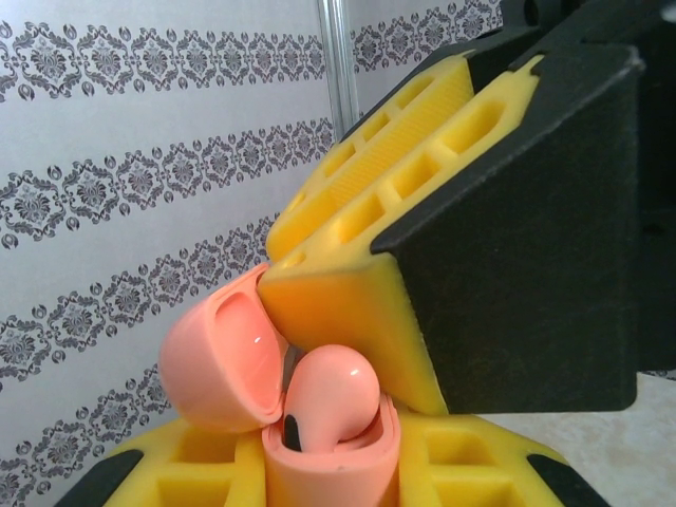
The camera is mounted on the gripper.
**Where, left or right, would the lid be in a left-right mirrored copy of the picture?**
right

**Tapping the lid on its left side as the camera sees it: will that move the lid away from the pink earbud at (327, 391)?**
no

